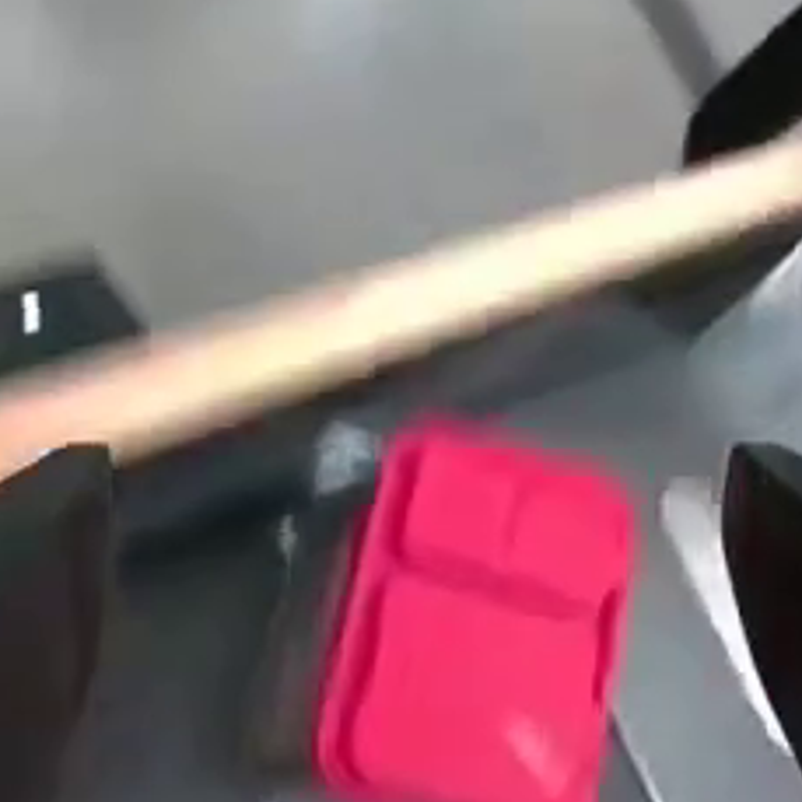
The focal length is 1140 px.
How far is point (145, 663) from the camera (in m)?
0.240
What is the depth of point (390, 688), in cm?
17.6
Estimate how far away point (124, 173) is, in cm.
109.8
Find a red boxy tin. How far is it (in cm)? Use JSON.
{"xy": [478, 597], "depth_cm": 18.6}
